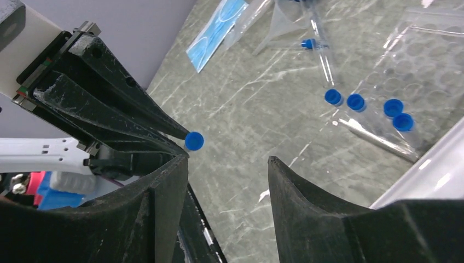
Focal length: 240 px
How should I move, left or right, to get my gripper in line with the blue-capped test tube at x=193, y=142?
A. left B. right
A. left
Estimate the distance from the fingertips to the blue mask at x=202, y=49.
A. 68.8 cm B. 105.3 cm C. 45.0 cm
C. 45.0 cm
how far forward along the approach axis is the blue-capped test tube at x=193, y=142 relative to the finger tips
1.7 cm.
